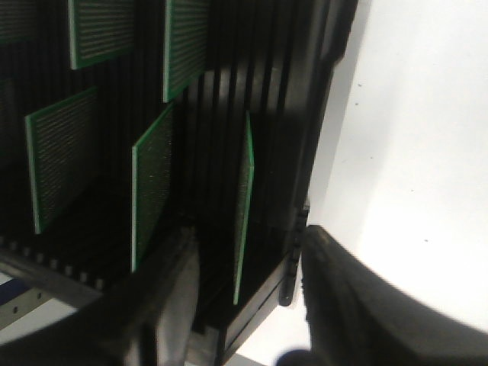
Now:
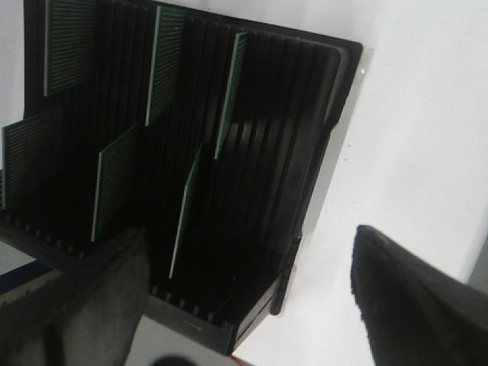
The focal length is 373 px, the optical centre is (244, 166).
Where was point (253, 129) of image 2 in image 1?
[233, 74]
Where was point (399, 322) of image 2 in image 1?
on the gripper
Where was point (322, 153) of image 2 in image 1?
[324, 96]
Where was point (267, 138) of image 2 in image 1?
[251, 84]
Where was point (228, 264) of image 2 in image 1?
[218, 250]
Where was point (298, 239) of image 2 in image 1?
[305, 211]
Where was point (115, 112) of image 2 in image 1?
[68, 76]
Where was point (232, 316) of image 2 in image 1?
[219, 318]
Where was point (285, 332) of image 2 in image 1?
[300, 325]
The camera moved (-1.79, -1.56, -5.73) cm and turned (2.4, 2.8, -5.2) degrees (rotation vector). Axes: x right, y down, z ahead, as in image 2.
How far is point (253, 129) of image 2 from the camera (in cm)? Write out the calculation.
Same point in image 1: (233, 74)
Lens distortion: small
Without the rotation = (233, 74) rotated by (-2.4, -2.8, 5.2) degrees = (223, 89)
Shift in y = 89 - 129 = -40 px
Pixels from centre = 89 - 166 = -77 px
Depth = (focal length * move down - pixels from centre * move ahead) / shift = (373 * (-1.56) - (-77) * (-5.73)) / (-40) = (-581.88 - 441.21) / (-40) = -1023.09 / (-40) = 25.6 cm
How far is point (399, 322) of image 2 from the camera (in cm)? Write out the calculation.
Same point in image 1: it moves with the camera, so can't triangulate
Estimated depth ~ 8.6 cm
